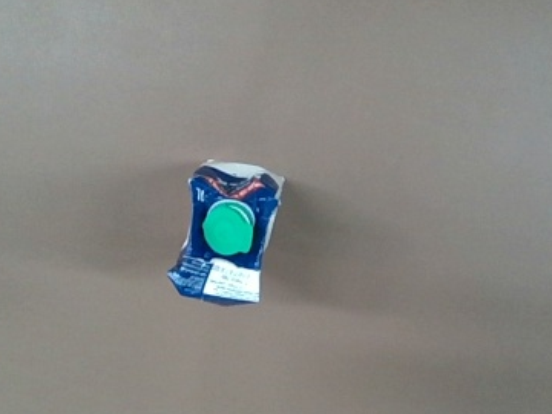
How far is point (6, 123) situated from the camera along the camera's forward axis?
0.562m

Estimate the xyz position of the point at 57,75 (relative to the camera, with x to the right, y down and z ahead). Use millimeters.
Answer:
(-203, -121, 555)

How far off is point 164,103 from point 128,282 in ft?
0.580

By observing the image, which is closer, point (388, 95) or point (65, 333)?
point (388, 95)

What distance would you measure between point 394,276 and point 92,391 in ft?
1.066

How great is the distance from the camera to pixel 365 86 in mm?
550

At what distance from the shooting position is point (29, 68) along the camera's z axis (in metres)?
0.554

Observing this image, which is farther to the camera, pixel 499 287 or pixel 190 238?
pixel 499 287

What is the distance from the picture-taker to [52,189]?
1.866 feet

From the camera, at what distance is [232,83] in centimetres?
55.2

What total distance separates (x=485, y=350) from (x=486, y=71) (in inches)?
10.62

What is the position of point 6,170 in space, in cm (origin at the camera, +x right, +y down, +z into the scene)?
(-25.7, -3.4, 56.7)

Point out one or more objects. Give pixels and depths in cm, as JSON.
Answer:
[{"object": "milk", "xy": [227, 235], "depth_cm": 36.5}]

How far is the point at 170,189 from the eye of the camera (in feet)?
1.858

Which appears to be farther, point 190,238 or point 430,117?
point 430,117

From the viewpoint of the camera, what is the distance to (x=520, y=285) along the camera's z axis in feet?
1.876

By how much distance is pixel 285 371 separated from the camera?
588 millimetres

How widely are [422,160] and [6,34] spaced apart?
0.402 meters
